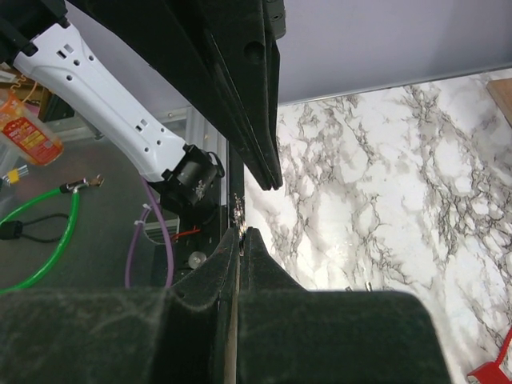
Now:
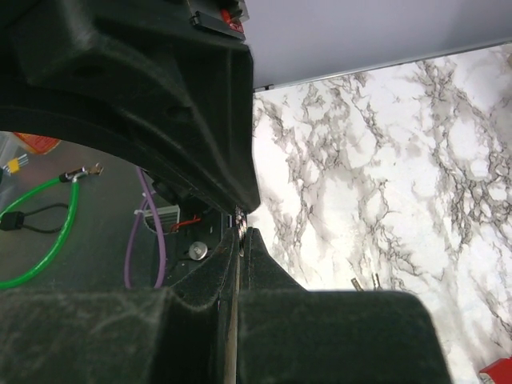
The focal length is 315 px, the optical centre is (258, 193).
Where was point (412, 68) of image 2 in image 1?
[400, 92]
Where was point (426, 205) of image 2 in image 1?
[414, 218]
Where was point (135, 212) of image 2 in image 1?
[135, 222]
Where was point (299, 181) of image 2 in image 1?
[295, 194]
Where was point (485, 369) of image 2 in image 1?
[472, 372]
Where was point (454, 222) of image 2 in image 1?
[440, 234]
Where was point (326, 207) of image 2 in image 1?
[320, 219]
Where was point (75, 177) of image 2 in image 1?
[76, 188]
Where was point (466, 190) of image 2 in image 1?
[452, 205]
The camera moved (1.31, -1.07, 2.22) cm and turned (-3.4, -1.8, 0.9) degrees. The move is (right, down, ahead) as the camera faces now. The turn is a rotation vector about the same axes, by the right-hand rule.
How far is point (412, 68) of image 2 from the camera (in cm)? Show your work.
Same point in image 1: (400, 92)
Lens distortion: small
Corrected for the turn = (400, 92) rotated by (3.4, 1.8, -0.9) degrees = (414, 67)
Disparity in x = 414 - 412 = 2 px, too small to triangulate
Estimated depth ~ 58.0 cm
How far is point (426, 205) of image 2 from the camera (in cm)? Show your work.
Same point in image 1: (414, 218)
Lens distortion: small
Corrected for the turn = (414, 218) rotated by (3.4, 1.8, -0.9) degrees = (426, 197)
Disparity in y = 197 - 205 = -8 px, too small to triangulate
Estimated depth ~ 44.6 cm
